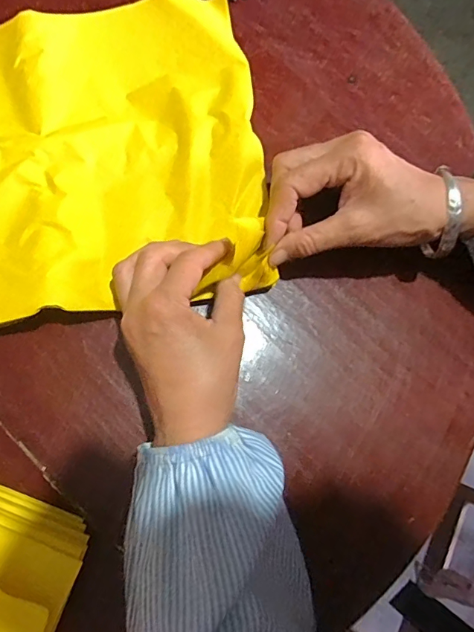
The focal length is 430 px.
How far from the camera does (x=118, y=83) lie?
0.360 m

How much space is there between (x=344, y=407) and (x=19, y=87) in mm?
368

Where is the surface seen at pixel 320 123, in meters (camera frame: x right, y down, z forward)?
(0.067, -0.164, 0.395)

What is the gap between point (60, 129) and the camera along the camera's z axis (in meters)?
0.337

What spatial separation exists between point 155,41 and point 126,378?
28.4 centimetres

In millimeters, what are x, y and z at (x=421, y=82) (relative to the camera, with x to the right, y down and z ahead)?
(158, -205, 423)

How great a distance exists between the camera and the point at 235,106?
0.350 meters

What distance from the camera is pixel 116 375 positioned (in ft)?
1.020

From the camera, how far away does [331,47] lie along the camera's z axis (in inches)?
16.45

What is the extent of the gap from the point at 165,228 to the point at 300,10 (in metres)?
0.256

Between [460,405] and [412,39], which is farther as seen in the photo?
[412,39]

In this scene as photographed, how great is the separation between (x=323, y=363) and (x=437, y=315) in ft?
0.330

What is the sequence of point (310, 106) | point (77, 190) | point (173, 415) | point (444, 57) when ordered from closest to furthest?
point (173, 415)
point (77, 190)
point (310, 106)
point (444, 57)

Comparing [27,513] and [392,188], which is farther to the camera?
[392,188]

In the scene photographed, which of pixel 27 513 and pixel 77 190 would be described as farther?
pixel 77 190

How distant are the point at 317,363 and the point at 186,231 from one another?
14.6 cm

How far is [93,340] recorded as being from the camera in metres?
0.316

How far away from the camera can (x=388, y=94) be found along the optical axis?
41.4 cm

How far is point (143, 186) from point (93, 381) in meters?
0.161

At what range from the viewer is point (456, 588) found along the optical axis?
0.890ft

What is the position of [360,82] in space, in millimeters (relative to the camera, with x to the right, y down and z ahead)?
(104, -206, 415)

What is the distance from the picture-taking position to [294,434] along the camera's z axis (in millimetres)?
325

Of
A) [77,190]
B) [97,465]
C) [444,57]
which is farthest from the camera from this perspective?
[444,57]
